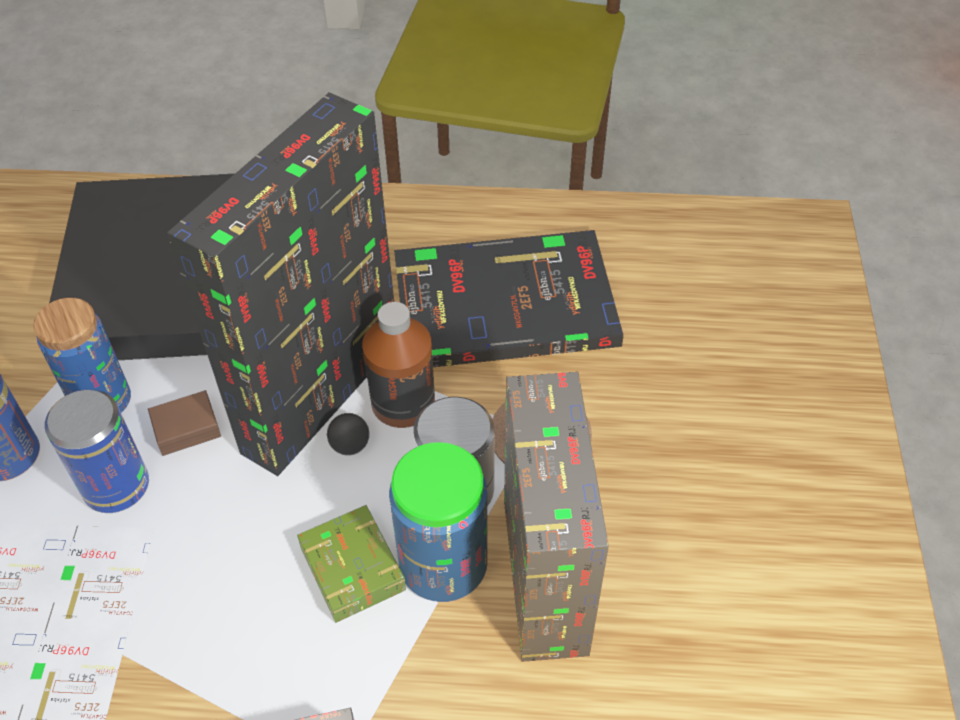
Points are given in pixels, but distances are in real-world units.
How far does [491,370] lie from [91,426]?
0.411 metres

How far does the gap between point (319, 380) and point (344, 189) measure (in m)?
0.210

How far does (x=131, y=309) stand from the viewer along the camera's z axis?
1.179m

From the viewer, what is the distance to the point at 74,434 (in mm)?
980

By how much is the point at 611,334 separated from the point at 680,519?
223mm

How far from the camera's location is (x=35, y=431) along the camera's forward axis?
3.709 feet

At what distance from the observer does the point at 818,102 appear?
281.0cm

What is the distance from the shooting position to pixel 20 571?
1.032 m

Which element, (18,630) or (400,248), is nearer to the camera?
(18,630)

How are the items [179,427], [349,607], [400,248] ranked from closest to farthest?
[349,607], [179,427], [400,248]

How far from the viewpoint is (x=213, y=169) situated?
105.24 inches

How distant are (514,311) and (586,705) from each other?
17.17 inches

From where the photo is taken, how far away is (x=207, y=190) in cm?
129.2

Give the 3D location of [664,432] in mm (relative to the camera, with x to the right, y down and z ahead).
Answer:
(189, 74, 1124)

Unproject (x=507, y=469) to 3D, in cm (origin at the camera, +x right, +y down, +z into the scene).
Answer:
(2.5, 9.8, 98.2)

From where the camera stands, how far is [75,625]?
998mm

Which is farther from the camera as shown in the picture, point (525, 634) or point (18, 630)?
point (18, 630)
